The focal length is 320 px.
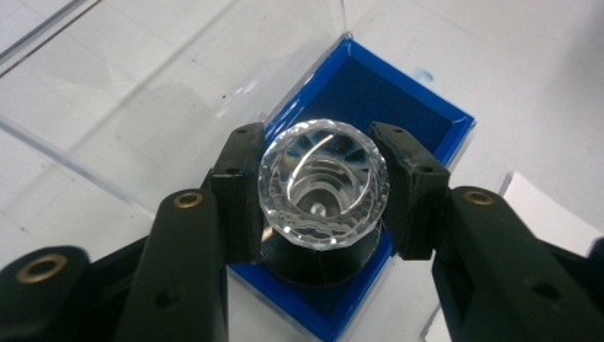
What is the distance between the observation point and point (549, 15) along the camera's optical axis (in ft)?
0.691

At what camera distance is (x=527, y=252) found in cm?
6.0

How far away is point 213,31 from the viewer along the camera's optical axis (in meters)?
0.190

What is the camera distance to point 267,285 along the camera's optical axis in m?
0.134

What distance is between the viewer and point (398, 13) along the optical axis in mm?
203

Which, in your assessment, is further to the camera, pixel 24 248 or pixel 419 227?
pixel 24 248

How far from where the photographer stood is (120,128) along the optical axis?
0.167m

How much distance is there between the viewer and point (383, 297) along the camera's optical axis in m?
0.150

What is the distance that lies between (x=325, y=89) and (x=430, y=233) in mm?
103

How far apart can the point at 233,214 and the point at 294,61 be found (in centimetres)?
13.0

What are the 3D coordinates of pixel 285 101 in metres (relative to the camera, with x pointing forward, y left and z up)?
(0.159, 0.008, 0.035)

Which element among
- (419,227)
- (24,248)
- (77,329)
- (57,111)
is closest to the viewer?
(77,329)

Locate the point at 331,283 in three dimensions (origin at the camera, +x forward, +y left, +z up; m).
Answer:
(0.106, -0.010, -0.038)

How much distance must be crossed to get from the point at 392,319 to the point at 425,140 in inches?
3.49

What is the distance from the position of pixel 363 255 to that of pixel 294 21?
0.152 m

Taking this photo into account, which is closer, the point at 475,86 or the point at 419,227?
the point at 419,227

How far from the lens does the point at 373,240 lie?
0.365ft

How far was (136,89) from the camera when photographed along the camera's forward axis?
0.175m

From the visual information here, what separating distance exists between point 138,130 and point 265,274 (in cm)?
10.2

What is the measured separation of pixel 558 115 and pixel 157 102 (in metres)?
0.233

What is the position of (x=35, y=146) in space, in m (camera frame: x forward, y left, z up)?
(0.162, 0.138, 0.013)

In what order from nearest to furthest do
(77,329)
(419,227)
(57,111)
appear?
(77,329)
(419,227)
(57,111)
